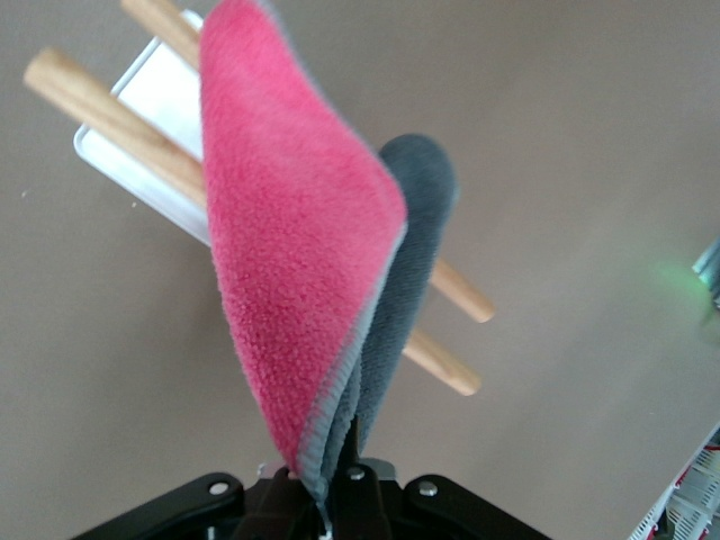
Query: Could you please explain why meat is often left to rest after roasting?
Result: Resting lets the juices settle back through the meat, so less is lost when it is carved.
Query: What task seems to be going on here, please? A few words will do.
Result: Hanging a cloth on a rack
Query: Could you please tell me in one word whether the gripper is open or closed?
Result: Closed
Query: How much distance separates the camera from pixel (603,53)?
Result: 36.1 centimetres.
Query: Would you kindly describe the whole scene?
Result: A black gripper at the bottom of the view holds a fluffy cloth that is pink on one side and grey on the other. Behind it are two light wooden rods and a white, rounded-corner piece, set against a plain greyish-brown surface. Part of a white slatted object shows in the lower right corner, and there is a faint green glow near the right edge.
